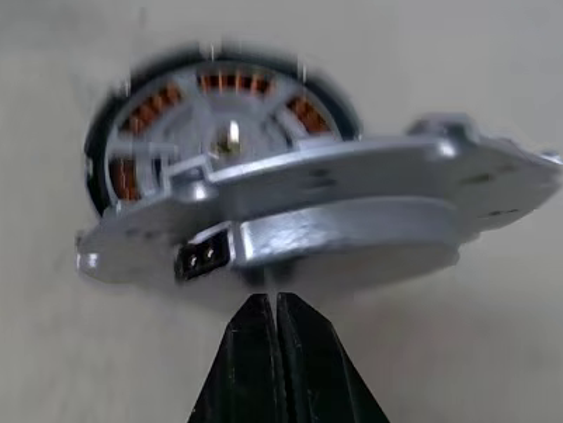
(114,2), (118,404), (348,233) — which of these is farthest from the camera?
(114,2)

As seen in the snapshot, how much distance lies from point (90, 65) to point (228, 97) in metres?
0.067

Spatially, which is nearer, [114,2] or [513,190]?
[513,190]

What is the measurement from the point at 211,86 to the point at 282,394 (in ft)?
0.409

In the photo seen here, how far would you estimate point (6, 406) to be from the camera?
0.476ft

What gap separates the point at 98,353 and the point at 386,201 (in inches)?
4.03

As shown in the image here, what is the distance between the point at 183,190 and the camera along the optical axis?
3.34 inches

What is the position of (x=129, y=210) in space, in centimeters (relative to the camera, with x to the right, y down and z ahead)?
(-2.6, 0.0, 9.2)

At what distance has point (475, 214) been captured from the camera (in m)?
0.110

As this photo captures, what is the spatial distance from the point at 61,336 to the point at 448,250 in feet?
0.369

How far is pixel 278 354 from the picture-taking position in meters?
0.081

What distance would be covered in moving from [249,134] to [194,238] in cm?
7.7

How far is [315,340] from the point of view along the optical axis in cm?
8.3

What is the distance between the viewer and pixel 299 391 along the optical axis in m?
0.073

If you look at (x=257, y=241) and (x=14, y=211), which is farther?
(x=14, y=211)

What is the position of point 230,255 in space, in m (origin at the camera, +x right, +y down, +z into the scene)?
(-0.009, 0.007, 0.094)

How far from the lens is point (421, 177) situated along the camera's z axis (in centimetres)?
9.2

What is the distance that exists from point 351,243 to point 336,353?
0.020 meters

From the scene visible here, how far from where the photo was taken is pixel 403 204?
9.7 cm

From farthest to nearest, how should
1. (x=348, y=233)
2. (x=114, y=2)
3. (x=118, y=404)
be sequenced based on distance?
(x=114, y=2) > (x=118, y=404) > (x=348, y=233)

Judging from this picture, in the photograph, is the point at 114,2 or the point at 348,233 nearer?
the point at 348,233

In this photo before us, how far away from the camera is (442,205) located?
10.1 centimetres

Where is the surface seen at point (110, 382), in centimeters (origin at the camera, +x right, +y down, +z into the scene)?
(-4.9, 4.9, 15.2)
